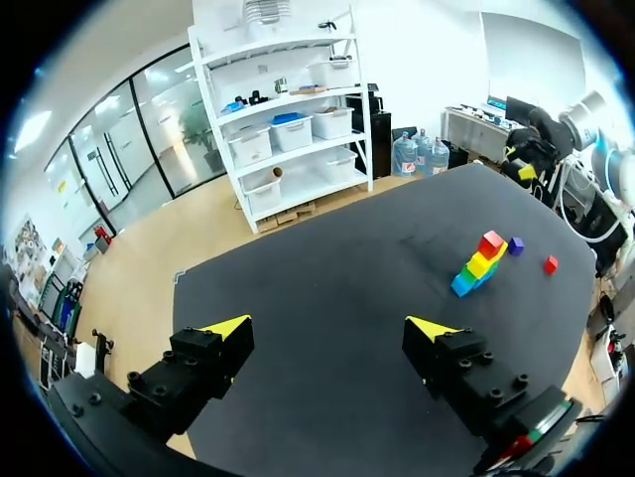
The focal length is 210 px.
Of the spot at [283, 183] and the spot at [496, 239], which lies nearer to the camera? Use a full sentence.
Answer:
Of the spot at [283, 183] and the spot at [496, 239], nearest the camera position is the spot at [496, 239].
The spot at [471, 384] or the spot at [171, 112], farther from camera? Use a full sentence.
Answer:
Of the pair the spot at [471, 384] and the spot at [171, 112], the one farther out is the spot at [171, 112].
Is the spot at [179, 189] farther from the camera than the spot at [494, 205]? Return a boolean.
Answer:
true
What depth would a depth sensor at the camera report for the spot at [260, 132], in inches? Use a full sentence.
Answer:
Along the camera's viewing axis, the spot at [260, 132] is 47 inches out.
